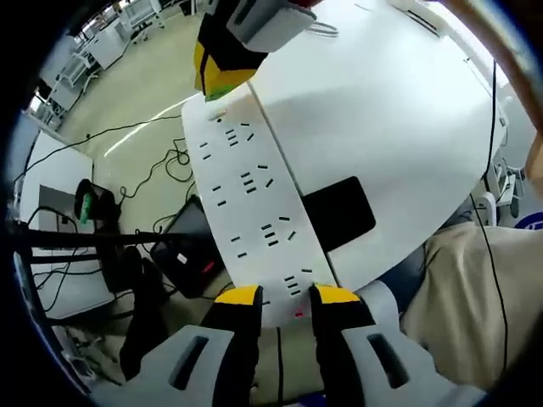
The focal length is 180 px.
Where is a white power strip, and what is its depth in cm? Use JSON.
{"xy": [263, 231], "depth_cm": 12.7}
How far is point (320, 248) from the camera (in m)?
0.126
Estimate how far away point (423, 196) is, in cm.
15.2
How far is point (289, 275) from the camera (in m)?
0.123
